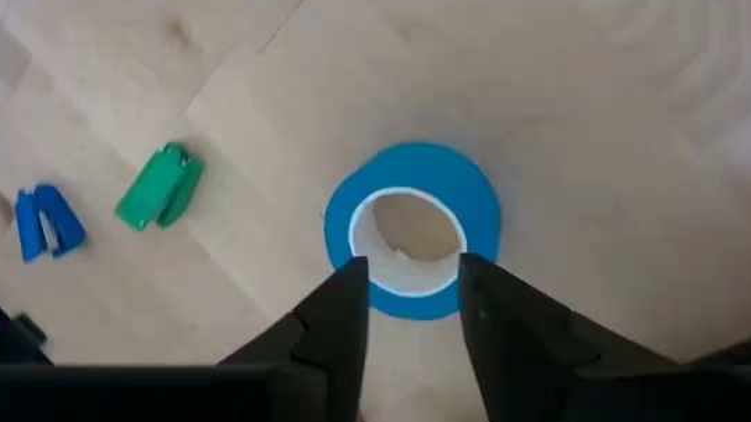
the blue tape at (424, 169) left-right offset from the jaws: Right by 0.9cm.
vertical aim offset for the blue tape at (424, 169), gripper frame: Up by 0.9cm.
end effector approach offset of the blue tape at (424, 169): 5.5cm.
